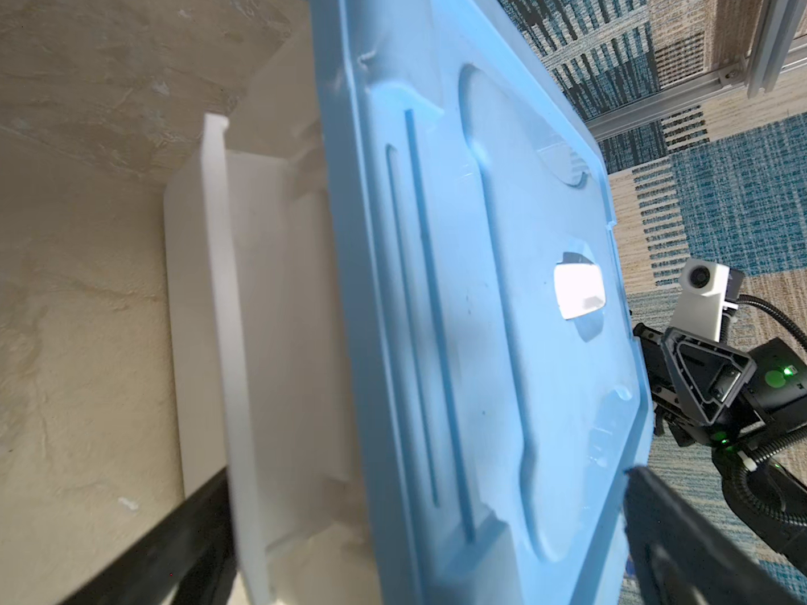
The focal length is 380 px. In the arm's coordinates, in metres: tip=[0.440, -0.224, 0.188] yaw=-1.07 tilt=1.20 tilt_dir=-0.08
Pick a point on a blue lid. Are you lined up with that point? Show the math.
Blue lid: pixel (502, 392)
Going straight down, the gripper lands at: (434, 489)
Offset right in the picture ≈ 0.018 m
Offset up in the picture ≈ 0.023 m
Picture right, in the arm's axes = (cos(yaw), sin(yaw)) = (cos(-1.07), sin(-1.07)) = (0.480, -0.877)
Picture up, in the arm's axes = (-sin(yaw), cos(yaw)) = (0.877, 0.480)
Move = offset right × picture right + offset up × picture up = 0.018 × (0.480, -0.877) + 0.023 × (0.877, 0.480) = (0.029, -0.005) m
New position = tip + move = (0.440, -0.224) + (0.029, -0.005) = (0.469, -0.229) m
Distance to move = √(0.029² + (-0.005)²) = 0.029 m
Lined up (within 0.02 m)? 0.029 ≥ 0.02, so no
